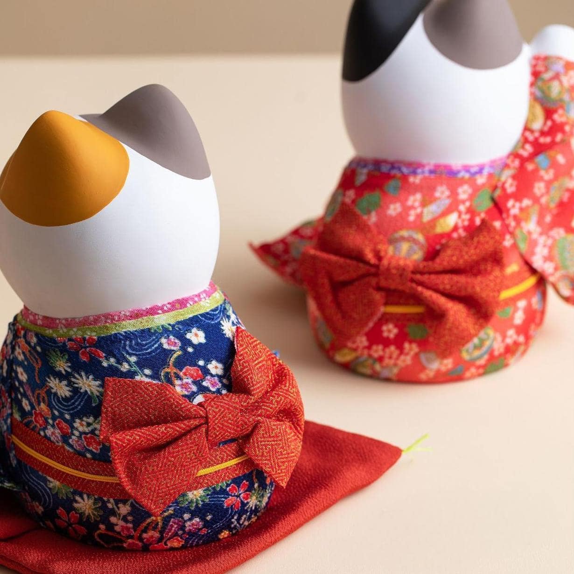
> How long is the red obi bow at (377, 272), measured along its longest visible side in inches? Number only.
2.5
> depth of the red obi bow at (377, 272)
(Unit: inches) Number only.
17.7
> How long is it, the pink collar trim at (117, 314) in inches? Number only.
1.8
